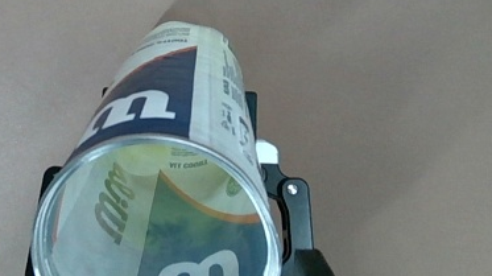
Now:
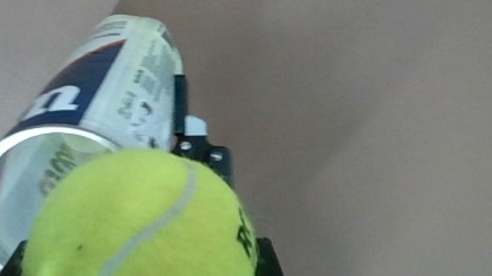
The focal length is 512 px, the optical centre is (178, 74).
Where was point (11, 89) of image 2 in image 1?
[14, 99]
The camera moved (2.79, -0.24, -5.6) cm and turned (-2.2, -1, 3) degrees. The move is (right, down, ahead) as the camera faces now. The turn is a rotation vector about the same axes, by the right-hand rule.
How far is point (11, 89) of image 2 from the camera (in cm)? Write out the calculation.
Match in image 1: (14, 99)
Lens distortion: small
Without the rotation = (14, 99) rotated by (2.2, 1, -3) degrees = (25, 88)
Parallax in x = 25 - 11 = 14 px
Pixels from centre = 25 - 178 = -153 px
Depth = (focal length * move right - pixels from centre * move ahead) / parallax = (512 * 2.79 - (-153) * (-5.6)) / 14 = (1428.48 - 856.8) / 14 = 571.68 / 14 = 40.8 cm
